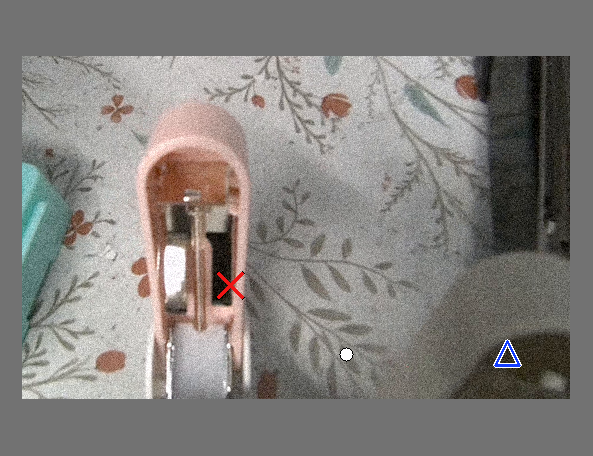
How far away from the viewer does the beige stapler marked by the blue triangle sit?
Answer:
7.3 centimeters
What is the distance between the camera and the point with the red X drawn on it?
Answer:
9.5 centimeters
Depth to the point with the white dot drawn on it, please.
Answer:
13.2 centimeters
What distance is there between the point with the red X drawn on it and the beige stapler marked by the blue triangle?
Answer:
5.3 centimeters
